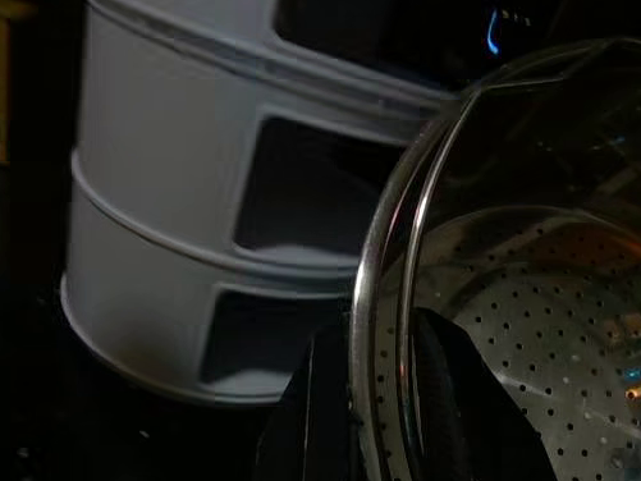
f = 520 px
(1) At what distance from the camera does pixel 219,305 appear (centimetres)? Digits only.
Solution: 30.7
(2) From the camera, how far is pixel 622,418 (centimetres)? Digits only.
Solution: 15.3
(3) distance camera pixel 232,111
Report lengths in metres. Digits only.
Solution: 0.252
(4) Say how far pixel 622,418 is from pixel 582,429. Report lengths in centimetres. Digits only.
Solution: 1.4
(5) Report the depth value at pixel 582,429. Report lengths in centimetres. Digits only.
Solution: 15.0
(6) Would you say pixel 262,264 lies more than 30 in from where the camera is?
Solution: no
